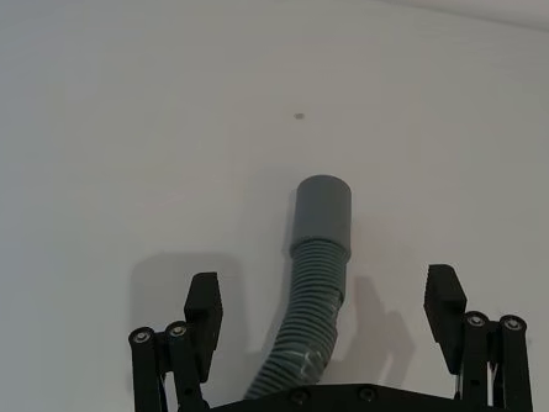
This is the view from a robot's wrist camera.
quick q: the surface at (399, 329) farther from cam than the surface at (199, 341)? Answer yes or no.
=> Yes.
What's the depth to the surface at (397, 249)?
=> 23.7 cm.
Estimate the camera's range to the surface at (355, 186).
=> 26.3 cm.
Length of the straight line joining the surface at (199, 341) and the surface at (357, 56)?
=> 24.6 cm.
